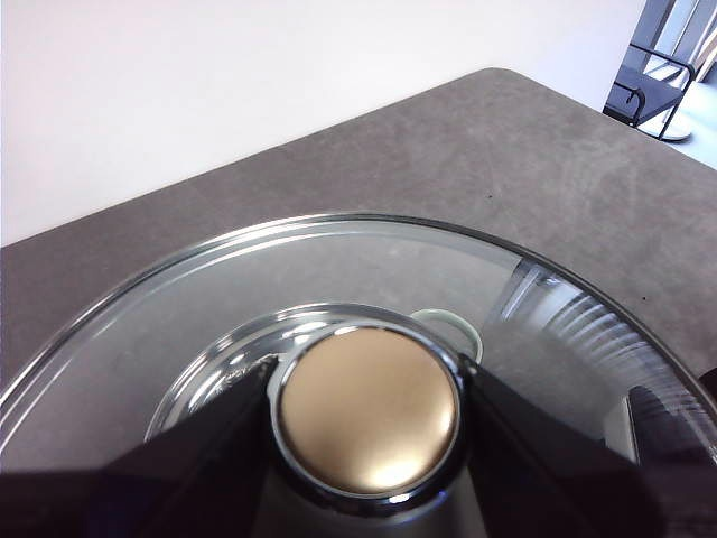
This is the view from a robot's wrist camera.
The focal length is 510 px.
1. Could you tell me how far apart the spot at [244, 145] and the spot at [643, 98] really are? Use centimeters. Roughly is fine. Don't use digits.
One hundred fifty-four centimetres.
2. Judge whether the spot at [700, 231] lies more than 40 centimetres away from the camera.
Yes.
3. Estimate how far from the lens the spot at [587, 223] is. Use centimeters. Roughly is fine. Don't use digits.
Seventy-three centimetres.
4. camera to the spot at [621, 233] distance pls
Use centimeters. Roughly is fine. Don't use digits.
Seventy-two centimetres.
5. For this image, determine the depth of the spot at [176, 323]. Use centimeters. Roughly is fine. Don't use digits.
Eighteen centimetres.
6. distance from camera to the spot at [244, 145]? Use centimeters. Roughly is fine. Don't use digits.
Seventy-eight centimetres.
